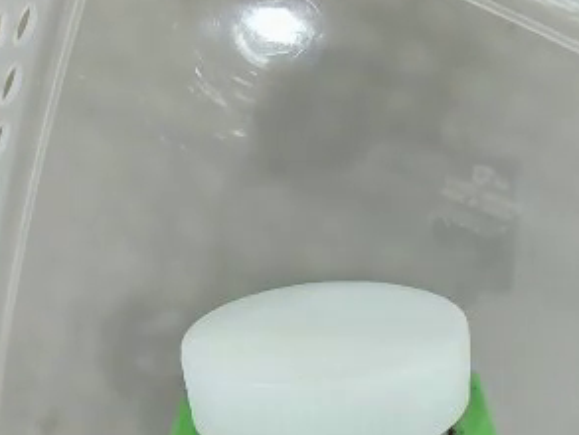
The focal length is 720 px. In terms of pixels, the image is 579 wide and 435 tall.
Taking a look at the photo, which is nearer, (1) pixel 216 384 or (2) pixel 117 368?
(1) pixel 216 384

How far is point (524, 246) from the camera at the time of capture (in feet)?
0.48

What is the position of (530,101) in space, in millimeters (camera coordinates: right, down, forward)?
(48, -23, 135)

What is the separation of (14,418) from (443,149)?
5.06 inches

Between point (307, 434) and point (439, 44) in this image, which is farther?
point (439, 44)

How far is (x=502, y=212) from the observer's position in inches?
5.70

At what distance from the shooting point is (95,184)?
0.487 ft

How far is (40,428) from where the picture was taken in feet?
0.58

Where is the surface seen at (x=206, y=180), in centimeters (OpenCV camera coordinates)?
(-1.7, -0.8, 14.6)

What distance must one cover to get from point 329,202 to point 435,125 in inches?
1.06

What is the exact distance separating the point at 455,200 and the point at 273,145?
3.9 centimetres

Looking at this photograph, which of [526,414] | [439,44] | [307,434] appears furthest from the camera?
[526,414]

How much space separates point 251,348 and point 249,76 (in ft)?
0.17

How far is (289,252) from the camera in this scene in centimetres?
15.2

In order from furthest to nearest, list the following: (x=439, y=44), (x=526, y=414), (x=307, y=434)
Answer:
1. (x=526, y=414)
2. (x=439, y=44)
3. (x=307, y=434)

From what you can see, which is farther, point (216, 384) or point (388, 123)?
point (388, 123)

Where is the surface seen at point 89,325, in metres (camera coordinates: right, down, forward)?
(-0.047, 0.025, 0.162)

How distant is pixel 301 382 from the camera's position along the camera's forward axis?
113 millimetres

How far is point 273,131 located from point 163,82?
0.02m

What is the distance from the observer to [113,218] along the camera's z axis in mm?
151

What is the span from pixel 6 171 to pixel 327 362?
80mm

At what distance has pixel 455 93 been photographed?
0.14m

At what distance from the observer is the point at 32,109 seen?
0.14 m
